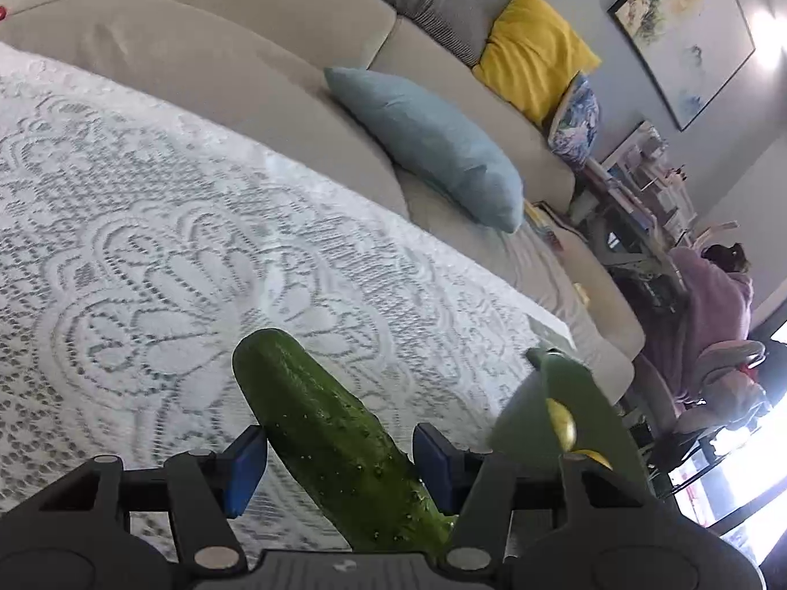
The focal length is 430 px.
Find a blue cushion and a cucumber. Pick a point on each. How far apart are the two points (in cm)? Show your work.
Blue cushion: pixel (423, 132), depth ≈ 68.3 cm
Cucumber: pixel (336, 449), depth ≈ 13.7 cm
Offset in the image plane ≈ 41.0 cm
Depth offset = 68.3 − 13.7 = 54.6 cm
Total distance = √(offset in the image plane² + depth offset²) = √(41.0² + 54.6²) = 68.3 cm
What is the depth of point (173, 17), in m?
0.57
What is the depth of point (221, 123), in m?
0.44
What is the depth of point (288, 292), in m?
0.31
